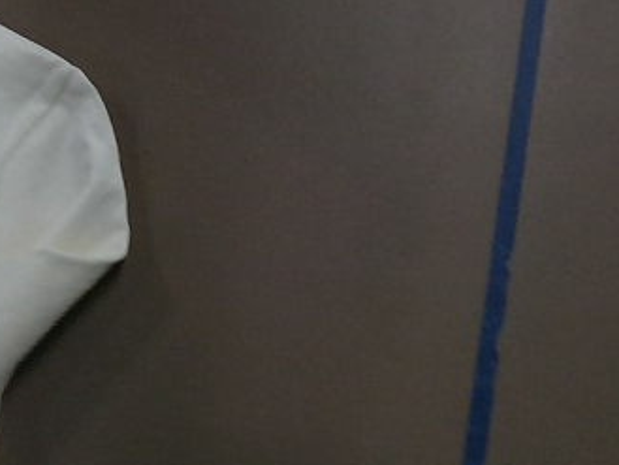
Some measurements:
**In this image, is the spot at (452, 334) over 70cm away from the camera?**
No.

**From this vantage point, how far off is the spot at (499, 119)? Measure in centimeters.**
41.9cm.

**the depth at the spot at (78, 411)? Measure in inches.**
15.5in.

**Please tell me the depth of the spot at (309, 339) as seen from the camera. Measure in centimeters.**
40.1cm.

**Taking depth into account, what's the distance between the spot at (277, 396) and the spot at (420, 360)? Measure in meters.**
0.067m.

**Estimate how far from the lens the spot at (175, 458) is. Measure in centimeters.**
39.2cm.

